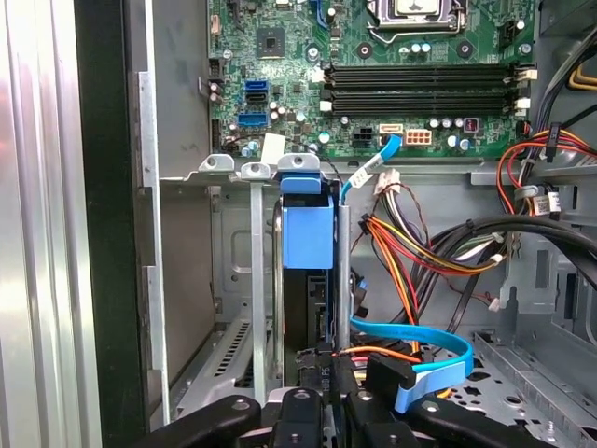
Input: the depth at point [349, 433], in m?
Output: The depth is 0.106 m.
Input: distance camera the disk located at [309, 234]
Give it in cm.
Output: It's about 15.7 cm away.
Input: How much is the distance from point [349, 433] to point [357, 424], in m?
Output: Approximately 0.008 m.
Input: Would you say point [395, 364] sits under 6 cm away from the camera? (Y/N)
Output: N.
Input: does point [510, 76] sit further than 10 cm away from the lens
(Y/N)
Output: Y.
